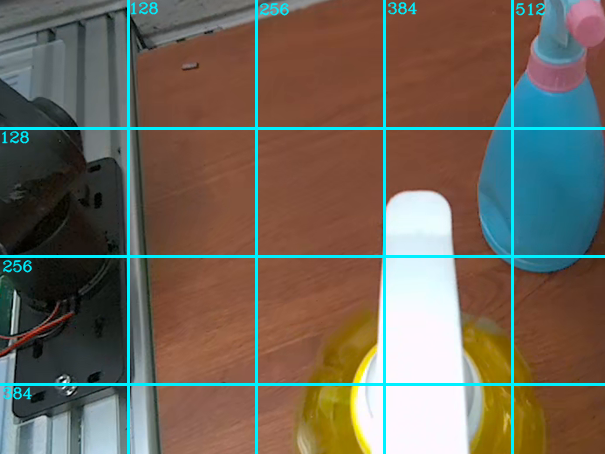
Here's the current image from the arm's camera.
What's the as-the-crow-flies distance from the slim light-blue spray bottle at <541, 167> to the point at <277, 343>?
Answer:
roughly 20.4 cm
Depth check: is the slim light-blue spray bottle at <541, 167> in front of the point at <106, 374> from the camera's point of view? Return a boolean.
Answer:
true
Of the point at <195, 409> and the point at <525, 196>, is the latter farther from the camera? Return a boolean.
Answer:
false
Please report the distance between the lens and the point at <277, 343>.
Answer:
roughly 40.6 cm
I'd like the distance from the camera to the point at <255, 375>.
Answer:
roughly 39.7 cm
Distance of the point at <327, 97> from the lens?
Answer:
roughly 53.5 cm
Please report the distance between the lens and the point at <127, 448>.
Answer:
roughly 39.8 cm
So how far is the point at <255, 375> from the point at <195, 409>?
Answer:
roughly 4.1 cm
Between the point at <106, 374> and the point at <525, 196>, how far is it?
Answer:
roughly 28.7 cm
